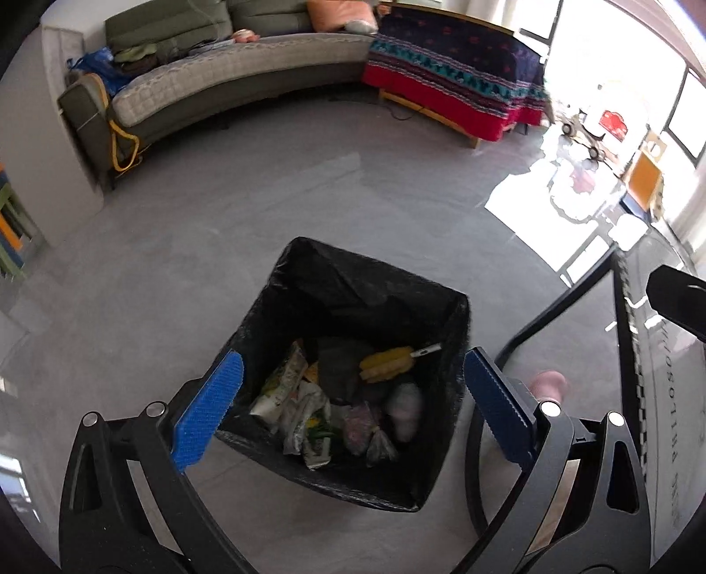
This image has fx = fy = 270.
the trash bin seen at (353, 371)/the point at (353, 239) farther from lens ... The point at (353, 239)
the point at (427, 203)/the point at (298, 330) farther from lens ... The point at (427, 203)
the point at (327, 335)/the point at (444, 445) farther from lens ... The point at (327, 335)
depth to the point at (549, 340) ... 62.0 cm
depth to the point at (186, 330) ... 53.9 cm
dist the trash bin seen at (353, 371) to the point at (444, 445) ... 24.3 cm
